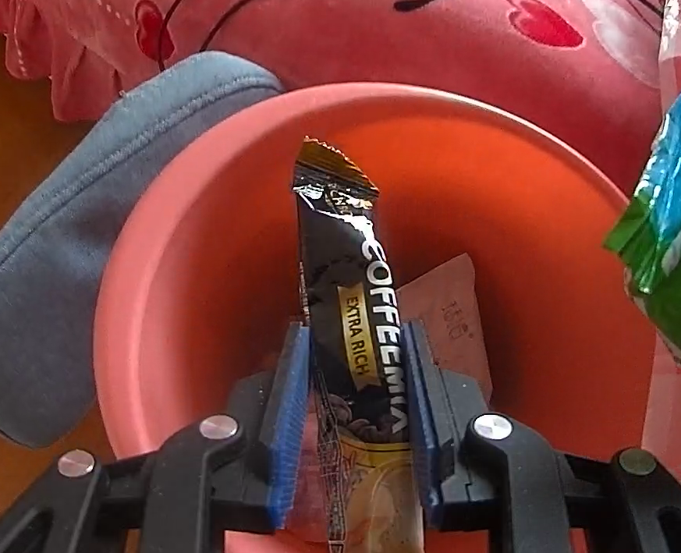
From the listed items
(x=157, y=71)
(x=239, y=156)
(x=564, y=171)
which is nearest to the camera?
(x=239, y=156)

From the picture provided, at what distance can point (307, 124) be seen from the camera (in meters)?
0.174

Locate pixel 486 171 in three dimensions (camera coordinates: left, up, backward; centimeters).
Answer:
(-6.7, 4.7, -20.7)

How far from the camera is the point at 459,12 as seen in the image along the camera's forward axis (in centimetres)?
24.6

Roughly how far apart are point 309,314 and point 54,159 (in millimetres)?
835

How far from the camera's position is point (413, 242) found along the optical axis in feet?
0.849

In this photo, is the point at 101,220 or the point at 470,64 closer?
the point at 101,220

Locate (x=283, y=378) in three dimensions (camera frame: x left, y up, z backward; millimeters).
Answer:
(12, -22, -100)

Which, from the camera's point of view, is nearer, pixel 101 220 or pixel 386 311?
pixel 386 311

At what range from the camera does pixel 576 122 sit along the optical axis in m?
0.232

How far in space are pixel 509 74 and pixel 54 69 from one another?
522 mm

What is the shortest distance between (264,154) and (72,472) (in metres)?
0.131

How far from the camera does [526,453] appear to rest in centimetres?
7.3

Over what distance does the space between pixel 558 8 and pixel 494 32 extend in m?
0.074

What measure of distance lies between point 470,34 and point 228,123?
0.535 ft

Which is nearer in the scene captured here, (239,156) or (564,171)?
(239,156)

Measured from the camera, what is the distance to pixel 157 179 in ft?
0.495

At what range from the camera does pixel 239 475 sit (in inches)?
3.01

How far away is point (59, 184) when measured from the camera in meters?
0.180

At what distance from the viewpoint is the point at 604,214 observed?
0.184 metres

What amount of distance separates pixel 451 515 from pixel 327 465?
0.048 m

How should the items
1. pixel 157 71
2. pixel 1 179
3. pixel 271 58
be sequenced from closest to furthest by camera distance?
pixel 271 58 → pixel 157 71 → pixel 1 179

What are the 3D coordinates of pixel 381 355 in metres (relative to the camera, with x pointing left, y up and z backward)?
(-0.010, -0.019, -0.115)
